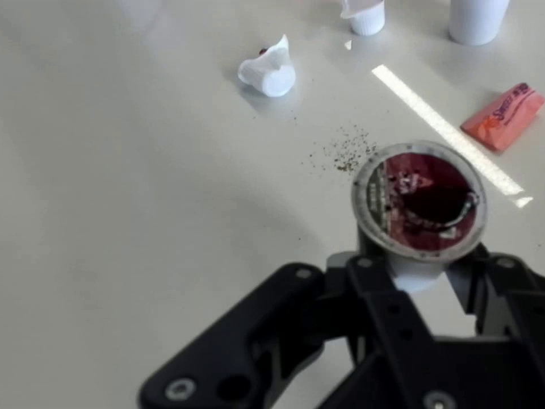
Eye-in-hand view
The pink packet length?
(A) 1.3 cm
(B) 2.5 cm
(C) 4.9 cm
C

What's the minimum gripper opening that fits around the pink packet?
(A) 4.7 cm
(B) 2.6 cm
B

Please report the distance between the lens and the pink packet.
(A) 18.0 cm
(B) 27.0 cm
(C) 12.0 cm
B

